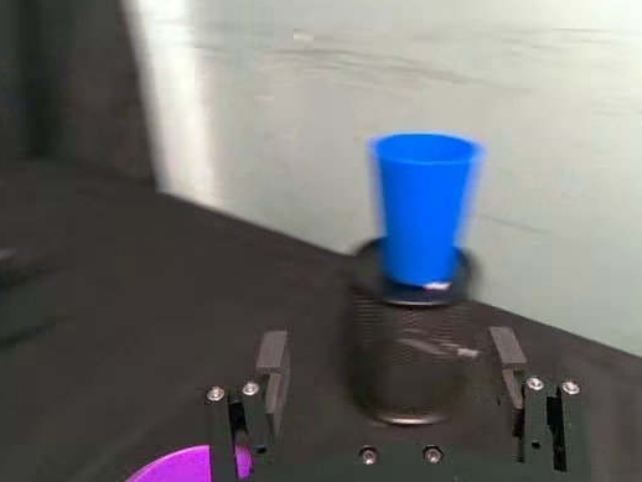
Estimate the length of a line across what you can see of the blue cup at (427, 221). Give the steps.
Real size ≈ 9.4 cm
Edge pixels: (427, 134), (427, 284)
Apparent size = 284 - 134 = 150 px
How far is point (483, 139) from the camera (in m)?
0.675
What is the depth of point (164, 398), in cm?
33.6
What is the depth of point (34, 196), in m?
0.648
